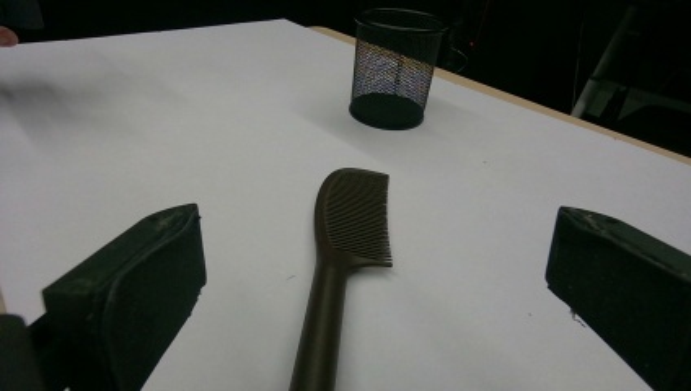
[request] Please identify which of the comb handle at 321,325 and the spot at 517,233 is nearest the camera.
[reply] the comb handle at 321,325
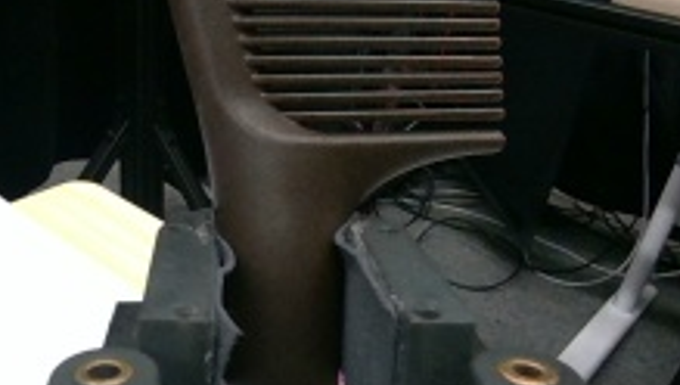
[request] Please identify which of the spot at 265,63 and the spot at 666,271 is nearest the camera.
[reply] the spot at 265,63
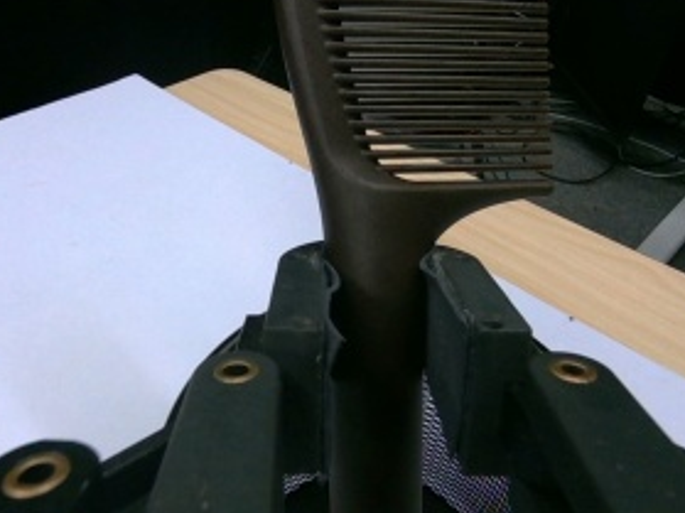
[request] Please identify which of the spot at 259,190 and the comb at 425,84 is nearest the camera.
[reply] the comb at 425,84
